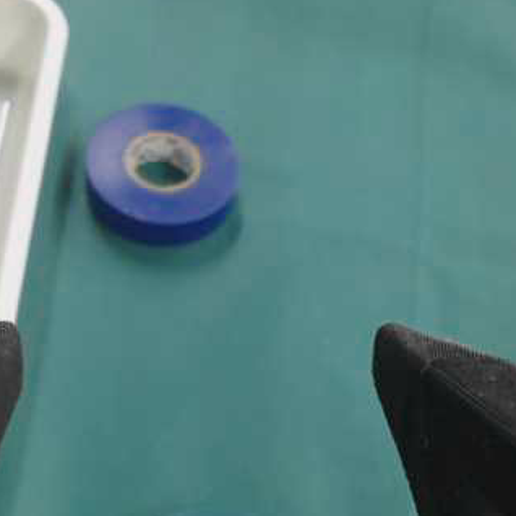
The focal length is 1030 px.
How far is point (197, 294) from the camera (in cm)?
47.9
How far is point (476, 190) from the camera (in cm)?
53.0
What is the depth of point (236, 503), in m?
0.428
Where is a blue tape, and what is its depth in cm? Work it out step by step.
Pixel: (154, 213)
Opposite edges: (88, 174), (236, 174)
Size in the image = 236 - 88 = 148 px
Physical size ≈ 7.0 cm
Depth = focal length · physical size / size in the image = 1030 · 7.0 / 148 = 48.7 cm
